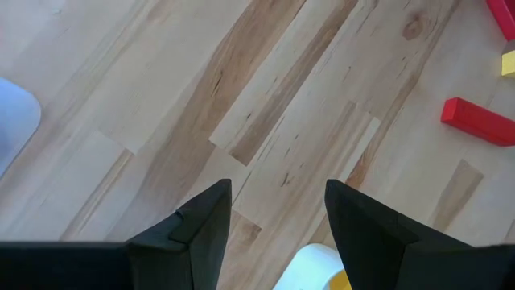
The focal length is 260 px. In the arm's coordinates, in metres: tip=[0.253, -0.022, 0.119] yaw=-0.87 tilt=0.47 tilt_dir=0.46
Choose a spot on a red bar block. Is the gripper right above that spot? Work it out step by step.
Red bar block: pixel (463, 115)
Where the gripper would land: (253, 183)
Error right in the image ≈ 0.212 m
Error up in the image ≈ 0.067 m
Image right, in the arm's axes = (cos(yaw), sin(yaw)) = (cos(-0.87), sin(-0.87)) = (0.645, -0.764)
Image up, in the arm's axes = (-sin(yaw), cos(yaw)) = (0.764, 0.645)
Move = error right × image right + error up × image up = 0.212 × (0.645, -0.764) + 0.067 × (0.764, 0.645) = (0.188, -0.119) m
New position = tip + move = (0.253, -0.022) + (0.188, -0.119) = (0.441, -0.141) m
Distance to move = √(0.188² + (-0.119)²) = 0.222 m
Lined up (within 0.02 m)? 0.222 ≥ 0.02, so no
